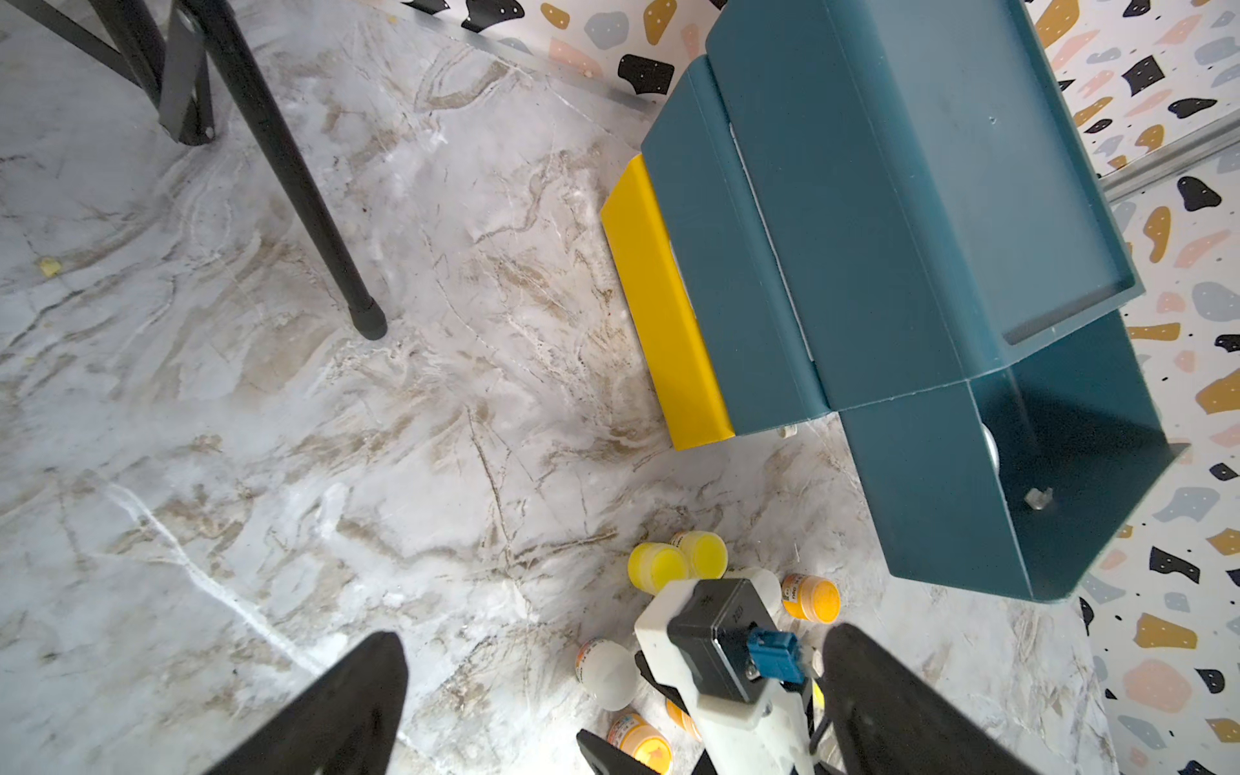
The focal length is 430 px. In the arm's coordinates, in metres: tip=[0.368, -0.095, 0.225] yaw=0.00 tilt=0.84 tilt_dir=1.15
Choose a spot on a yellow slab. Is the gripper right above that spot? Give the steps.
Yellow slab: at (686, 385)
Spot straight below the gripper: (476, 577)
Gap right in the picture ~ 0.131 m
Gap up in the picture ~ 0.122 m
Picture right, in the arm's axes = (cos(yaw), sin(yaw)) = (cos(0.00), sin(0.00)) = (1.000, 0.000)
Picture up, in the arm's axes = (-sin(yaw), cos(yaw)) = (0.000, 1.000)
Move = gap right * picture right + gap up * picture up = 0.131 * (1.000, 0.000) + 0.122 * (0.000, 1.000) = (0.131, 0.122) m
Goal = tip + move = (0.368, -0.095) + (0.131, 0.122) = (0.499, 0.027) m
Distance to move = sqrt(0.131**2 + 0.122**2) = 0.179 m
Lined up (within 0.02 m)? 0.179 >= 0.02, so no
